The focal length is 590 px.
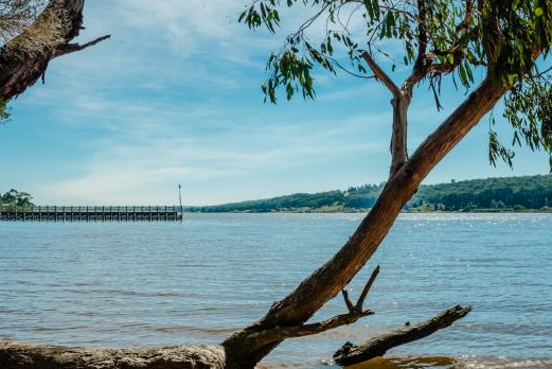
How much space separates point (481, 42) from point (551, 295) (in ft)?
53.0

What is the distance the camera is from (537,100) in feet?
26.5

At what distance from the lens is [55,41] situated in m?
6.37

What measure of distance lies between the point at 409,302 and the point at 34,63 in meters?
13.9

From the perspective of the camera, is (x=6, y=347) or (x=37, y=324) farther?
(x=37, y=324)

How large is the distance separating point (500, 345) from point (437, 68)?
677 centimetres

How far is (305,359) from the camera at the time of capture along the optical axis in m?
10.00

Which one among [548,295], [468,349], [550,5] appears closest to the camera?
[550,5]

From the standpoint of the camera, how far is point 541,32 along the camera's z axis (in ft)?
15.6

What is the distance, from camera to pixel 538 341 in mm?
11871

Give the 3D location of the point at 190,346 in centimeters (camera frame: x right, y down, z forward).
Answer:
(-98, 185, 672)

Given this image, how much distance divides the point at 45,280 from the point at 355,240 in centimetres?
1923

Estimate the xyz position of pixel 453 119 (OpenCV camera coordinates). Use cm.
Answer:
(189, -69, 638)

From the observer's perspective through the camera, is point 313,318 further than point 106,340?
Yes

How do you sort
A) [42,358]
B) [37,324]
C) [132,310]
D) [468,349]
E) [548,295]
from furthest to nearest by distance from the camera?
[548,295] → [132,310] → [37,324] → [468,349] → [42,358]

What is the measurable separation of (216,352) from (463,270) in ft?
75.9

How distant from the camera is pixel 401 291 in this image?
20.6m

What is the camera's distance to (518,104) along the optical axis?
819cm

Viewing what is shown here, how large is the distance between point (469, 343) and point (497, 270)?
16.9 meters

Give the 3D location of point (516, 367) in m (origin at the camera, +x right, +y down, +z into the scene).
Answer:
(3.92, 2.99, 9.85)

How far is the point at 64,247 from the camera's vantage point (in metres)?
44.9

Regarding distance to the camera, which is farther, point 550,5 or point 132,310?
point 132,310

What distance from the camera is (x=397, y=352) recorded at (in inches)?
421
